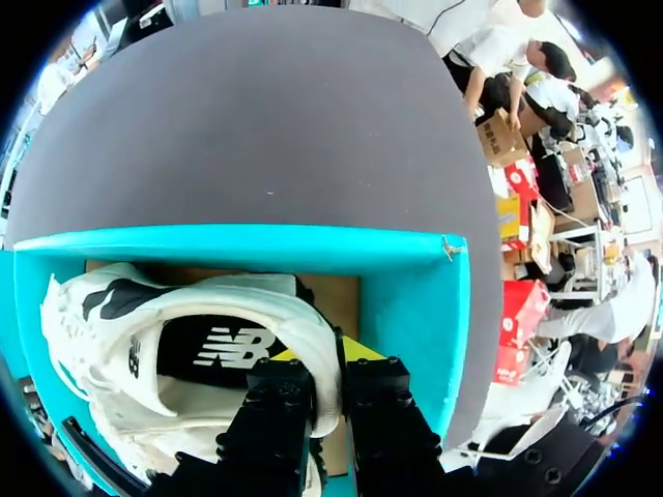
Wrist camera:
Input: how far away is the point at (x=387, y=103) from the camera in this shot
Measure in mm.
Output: 247
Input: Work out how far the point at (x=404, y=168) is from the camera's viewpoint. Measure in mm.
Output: 237
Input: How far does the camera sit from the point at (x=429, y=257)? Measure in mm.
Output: 82
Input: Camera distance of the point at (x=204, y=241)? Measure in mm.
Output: 63
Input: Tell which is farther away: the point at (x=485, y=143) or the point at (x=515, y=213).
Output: point at (x=485, y=143)
